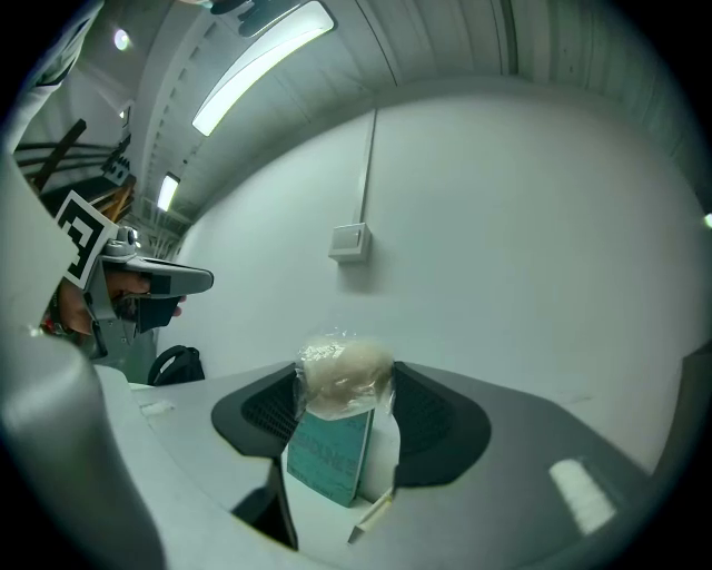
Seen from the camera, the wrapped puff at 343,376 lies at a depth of 8.7 centimeters.
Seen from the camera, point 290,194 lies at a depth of 67.1 centimeters.
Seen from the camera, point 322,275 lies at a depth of 43.7 centimeters.
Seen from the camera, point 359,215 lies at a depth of 43.7 centimeters.
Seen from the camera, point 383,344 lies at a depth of 31.4 centimeters.
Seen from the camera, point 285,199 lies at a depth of 67.8 centimeters.
